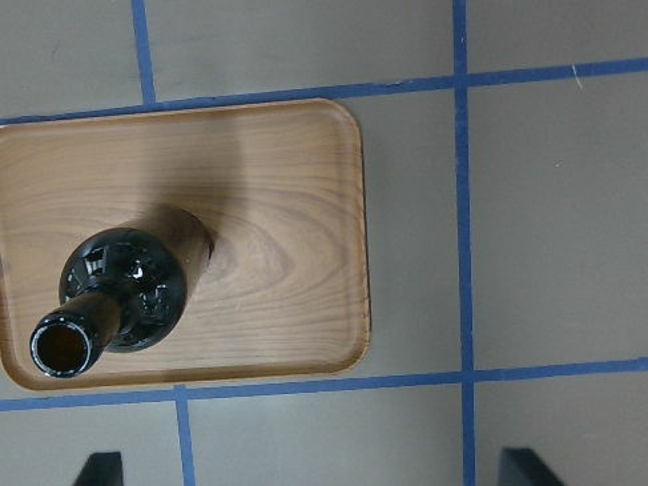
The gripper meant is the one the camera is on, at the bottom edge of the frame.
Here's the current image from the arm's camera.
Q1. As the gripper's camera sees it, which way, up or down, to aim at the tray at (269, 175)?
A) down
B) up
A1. B

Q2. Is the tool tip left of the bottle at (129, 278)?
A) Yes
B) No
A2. B

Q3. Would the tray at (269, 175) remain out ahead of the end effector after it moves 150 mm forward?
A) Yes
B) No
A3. A

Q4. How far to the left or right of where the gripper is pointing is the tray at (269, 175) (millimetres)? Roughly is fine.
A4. 7 mm left

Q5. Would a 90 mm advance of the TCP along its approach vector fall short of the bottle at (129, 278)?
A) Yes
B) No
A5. A

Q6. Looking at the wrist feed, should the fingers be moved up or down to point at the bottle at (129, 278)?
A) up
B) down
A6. A

